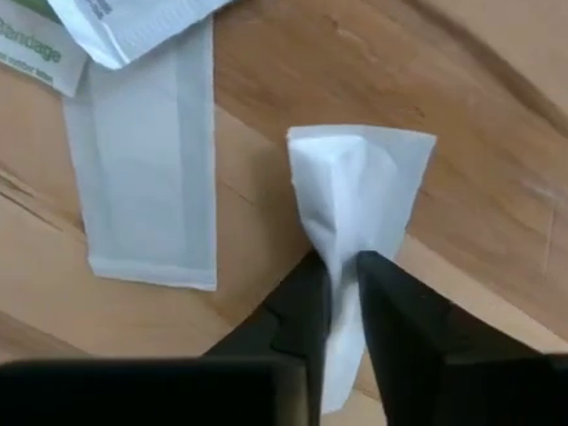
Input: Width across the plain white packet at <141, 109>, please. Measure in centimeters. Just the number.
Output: 3.8
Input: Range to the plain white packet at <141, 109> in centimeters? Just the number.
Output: 10.5
